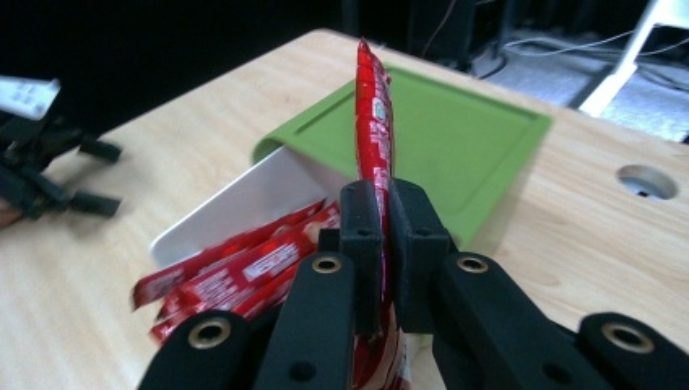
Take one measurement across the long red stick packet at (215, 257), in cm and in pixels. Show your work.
Physical size ≈ 13.5 cm
Opposite edges: (132, 296), (318, 211)
Size in pixels = √((318 − 132)² + (296 − 211)²) = 205 px
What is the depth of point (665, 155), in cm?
37.5
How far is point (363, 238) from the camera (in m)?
0.076
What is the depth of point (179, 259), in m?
0.211
